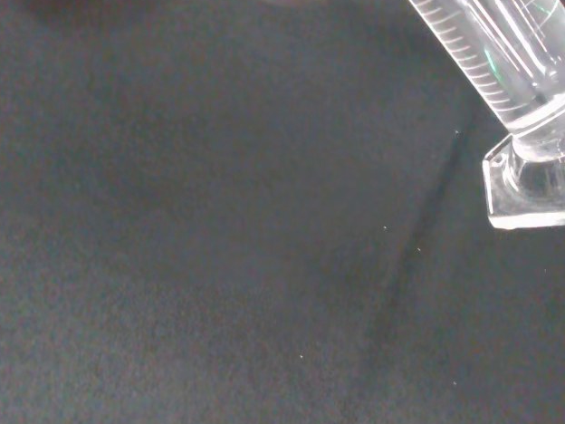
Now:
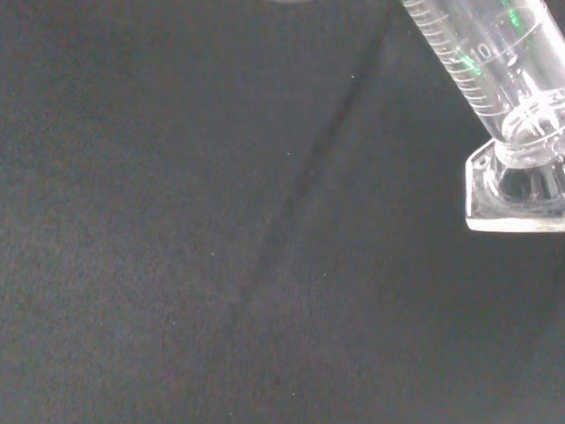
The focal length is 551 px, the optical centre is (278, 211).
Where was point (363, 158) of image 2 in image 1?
[484, 226]
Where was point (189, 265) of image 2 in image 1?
[276, 368]
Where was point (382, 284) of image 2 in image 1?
[540, 394]
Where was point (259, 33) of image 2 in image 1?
[336, 97]
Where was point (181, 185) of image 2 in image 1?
[261, 270]
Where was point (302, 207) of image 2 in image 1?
[412, 291]
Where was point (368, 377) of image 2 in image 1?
out of view
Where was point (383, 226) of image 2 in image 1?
[528, 314]
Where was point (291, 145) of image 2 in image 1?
[387, 217]
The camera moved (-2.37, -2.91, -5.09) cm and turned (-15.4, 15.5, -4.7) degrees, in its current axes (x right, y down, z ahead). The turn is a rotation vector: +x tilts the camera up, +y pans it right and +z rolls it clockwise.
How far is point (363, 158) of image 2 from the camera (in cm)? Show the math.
Same point in image 1: (484, 226)
Lens distortion: small
Corrected for the turn = (484, 226) rotated by (15.4, -15.5, 4.7) degrees = (333, 89)
Disparity in y = 89 - 158 = -69 px
Pixels from centre = 89 - 211 = -122 px
Depth = (focal length × move down - pixels from centre × move ahead) / disparity = (551 × (-2.91) - (-122) × (-5.09)) / (-69) = (-1603.41 - 620.98) / (-69) = -2224.39 / (-69) = 32.2 cm
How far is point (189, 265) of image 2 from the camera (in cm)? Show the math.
Same point in image 1: (276, 368)
Lens distortion: small
Corrected for the turn = (276, 368) rotated by (15.4, -15.5, 4.7) degrees = (118, 211)
Disparity in x = 118 - 189 = -71 px
Pixels from centre = 118 - 278 = -160 px
Depth = (focal length × move right - pixels from centre × move ahead) / disparity = (551 × (-2.37) - (-160) × (-5.09)) / (-71) = (-1305.87 - 814.4) / (-71) = -2120.27 / (-71) = 29.9 cm
